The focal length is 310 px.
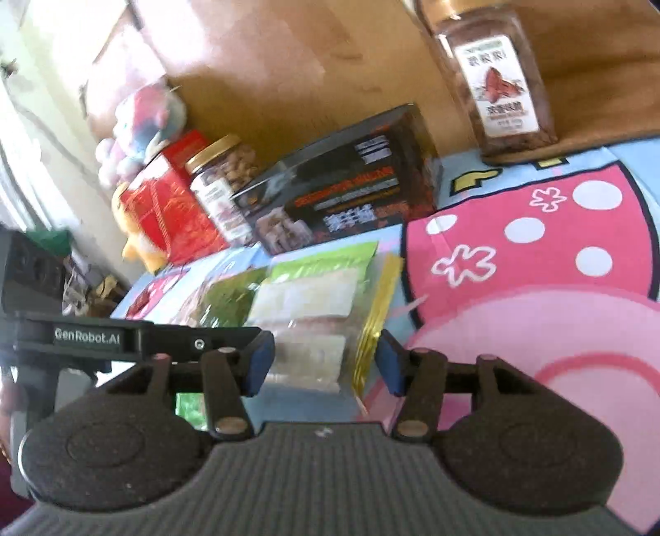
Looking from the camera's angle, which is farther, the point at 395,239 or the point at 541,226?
the point at 395,239

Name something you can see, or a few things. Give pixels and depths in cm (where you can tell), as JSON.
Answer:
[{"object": "gold-edged bag", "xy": [378, 313]}, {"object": "red box", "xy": [173, 201], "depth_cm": 45.3}]

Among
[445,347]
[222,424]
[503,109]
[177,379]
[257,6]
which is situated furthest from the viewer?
[257,6]

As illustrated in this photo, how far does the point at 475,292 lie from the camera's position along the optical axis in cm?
15.4

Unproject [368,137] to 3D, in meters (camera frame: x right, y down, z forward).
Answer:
(0.034, -0.099, 0.221)

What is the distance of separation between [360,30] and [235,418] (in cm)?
42.4

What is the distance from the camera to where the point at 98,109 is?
0.54m

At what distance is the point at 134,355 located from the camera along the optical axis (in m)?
0.11

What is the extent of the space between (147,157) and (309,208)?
1.056ft

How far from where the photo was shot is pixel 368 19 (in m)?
0.29

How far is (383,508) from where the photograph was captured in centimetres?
3.6

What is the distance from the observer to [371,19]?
295 mm

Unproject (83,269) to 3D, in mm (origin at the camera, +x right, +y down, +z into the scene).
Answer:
(-746, 13, 744)

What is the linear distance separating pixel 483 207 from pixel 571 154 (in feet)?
0.36

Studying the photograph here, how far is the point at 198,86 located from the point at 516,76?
482 mm

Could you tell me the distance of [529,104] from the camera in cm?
20.5

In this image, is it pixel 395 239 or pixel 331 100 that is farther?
pixel 331 100

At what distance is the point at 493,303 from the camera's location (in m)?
0.14
